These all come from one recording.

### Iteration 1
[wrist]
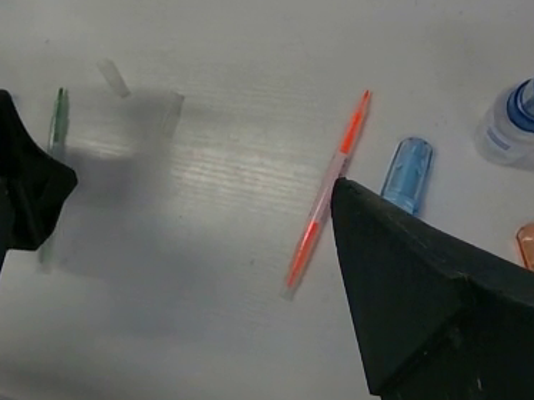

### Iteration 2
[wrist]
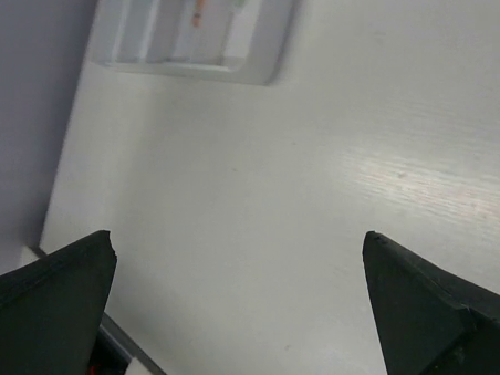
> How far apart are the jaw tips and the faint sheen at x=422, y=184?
Roughly 8.1 inches.
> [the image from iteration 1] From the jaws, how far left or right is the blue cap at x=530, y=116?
6.0 inches right.
